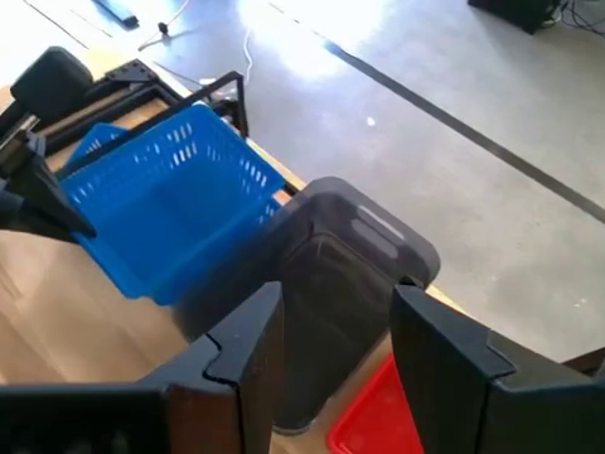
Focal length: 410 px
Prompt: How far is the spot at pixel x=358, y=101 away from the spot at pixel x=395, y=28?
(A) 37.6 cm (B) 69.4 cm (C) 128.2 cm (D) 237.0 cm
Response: B

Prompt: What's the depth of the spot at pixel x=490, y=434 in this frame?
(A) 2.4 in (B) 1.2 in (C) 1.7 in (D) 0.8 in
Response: A

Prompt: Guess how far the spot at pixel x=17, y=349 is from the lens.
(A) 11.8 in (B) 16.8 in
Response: B

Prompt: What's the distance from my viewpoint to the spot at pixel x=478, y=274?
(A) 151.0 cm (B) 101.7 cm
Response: A

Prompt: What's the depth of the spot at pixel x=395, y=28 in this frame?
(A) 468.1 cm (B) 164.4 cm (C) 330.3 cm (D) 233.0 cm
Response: D

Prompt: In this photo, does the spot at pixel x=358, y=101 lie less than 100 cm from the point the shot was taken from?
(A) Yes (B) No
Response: B

